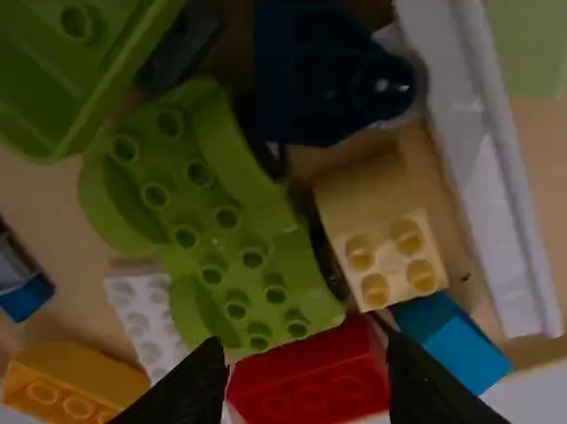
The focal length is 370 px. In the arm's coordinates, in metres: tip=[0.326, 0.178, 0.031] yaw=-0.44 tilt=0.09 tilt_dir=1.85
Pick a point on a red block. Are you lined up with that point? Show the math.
Red block: at (321, 381)
Going straight down, the gripper lands at: (312, 294)
Error right in the picture: about 0.003 m
Error up in the picture: about -0.044 m
Picture right, in the arm's axes = (cos(yaw), sin(yaw)) = (cos(-0.44), sin(-0.44)) = (0.905, -0.426)
Picture up, in the arm's axes = (-sin(yaw), cos(yaw)) = (0.426, 0.905)
Move = error right * picture right + error up * picture up = 0.003 * (0.905, -0.426) + (-0.044) * (0.426, 0.905) = (-0.016, -0.041) m
Target = tip + move = (0.326, 0.178) + (-0.016, -0.041) = (0.310, 0.137) m
Length of the move = sqrt((-0.016)^2 + (-0.041)^2) = 0.044 m
Lined up (within 0.02 m)? 0.044 >= 0.02, so no
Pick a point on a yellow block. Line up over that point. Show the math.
Yellow block: at (371, 205)
Going straight down, the gripper lands at: (312, 294)
Error right in the picture: about 0.018 m
Error up in the picture: about 0.027 m
Picture right, in the arm's axes = (cos(yaw), sin(yaw)) = (cos(-0.44), sin(-0.44)) = (0.905, -0.426)
Picture up, in the arm's axes = (-sin(yaw), cos(yaw)) = (0.426, 0.905)
Move = error right * picture right + error up * picture up = 0.018 * (0.905, -0.426) + 0.027 * (0.426, 0.905) = (0.028, 0.017) m
Target = tip + move = (0.326, 0.178) + (0.028, 0.017) = (0.354, 0.195) m
Length of the move = sqrt(0.028^2 + 0.017^2) = 0.033 m
Lined up already (within 0.02 m)? 0.033 >= 0.02, so no
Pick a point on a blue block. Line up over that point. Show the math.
Blue block: at (23, 300)
Going straight down, the gripper lands at: (312, 294)
Error right in the picture: about -0.119 m
Error up in the picture: about -0.019 m
Picture right, in the arm's axes = (cos(yaw), sin(yaw)) = (cos(-0.44), sin(-0.44)) = (0.905, -0.426)
Picture up, in the arm's axes = (-sin(yaw), cos(yaw)) = (0.426, 0.905)
Move = error right * picture right + error up * picture up = -0.119 * (0.905, -0.426) + (-0.019) * (0.426, 0.905) = (-0.116, 0.033) m
Target = tip + move = (0.326, 0.178) + (-0.116, 0.033) = (0.210, 0.211) m
Length of the move = sqrt((-0.116)^2 + 0.033^2) = 0.121 m
Lined up already (within 0.02 m)? 0.121 >= 0.02, so no
